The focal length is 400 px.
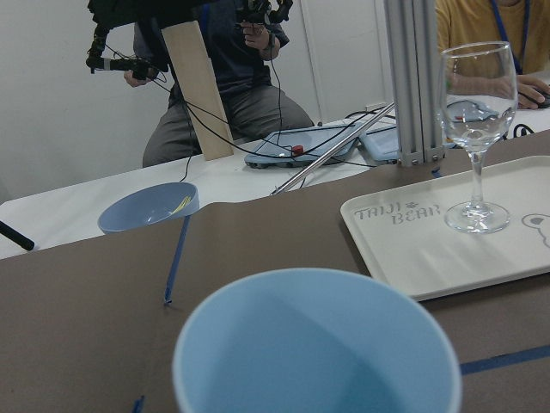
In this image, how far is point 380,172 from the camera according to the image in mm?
653

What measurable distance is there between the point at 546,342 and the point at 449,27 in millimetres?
1274

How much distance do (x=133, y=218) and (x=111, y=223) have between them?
0.055m

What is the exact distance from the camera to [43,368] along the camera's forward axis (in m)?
0.422

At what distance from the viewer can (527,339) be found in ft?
1.052

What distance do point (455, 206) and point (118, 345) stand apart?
1.422ft

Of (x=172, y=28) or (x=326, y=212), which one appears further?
(x=172, y=28)

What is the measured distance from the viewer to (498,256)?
41.3cm

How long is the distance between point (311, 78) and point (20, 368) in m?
2.309

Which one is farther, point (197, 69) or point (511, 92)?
point (197, 69)

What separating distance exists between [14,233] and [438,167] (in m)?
0.917

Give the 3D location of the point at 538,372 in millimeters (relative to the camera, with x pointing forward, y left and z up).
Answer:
(295, -195, -121)

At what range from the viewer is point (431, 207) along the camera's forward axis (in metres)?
0.526

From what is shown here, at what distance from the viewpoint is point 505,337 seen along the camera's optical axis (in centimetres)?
32.7

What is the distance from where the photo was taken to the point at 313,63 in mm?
2416

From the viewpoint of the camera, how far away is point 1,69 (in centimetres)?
224.8

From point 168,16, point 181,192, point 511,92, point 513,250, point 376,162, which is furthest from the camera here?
point 168,16

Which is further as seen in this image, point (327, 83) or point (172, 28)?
point (327, 83)

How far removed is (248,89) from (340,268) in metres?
1.193

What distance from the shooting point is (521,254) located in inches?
16.06

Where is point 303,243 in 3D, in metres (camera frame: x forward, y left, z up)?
(0.520, -0.037, -0.046)

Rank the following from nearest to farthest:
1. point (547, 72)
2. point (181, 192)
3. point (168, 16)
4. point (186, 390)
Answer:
point (186, 390) < point (181, 192) < point (168, 16) < point (547, 72)

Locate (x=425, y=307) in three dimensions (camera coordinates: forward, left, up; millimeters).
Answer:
(377, -142, -93)
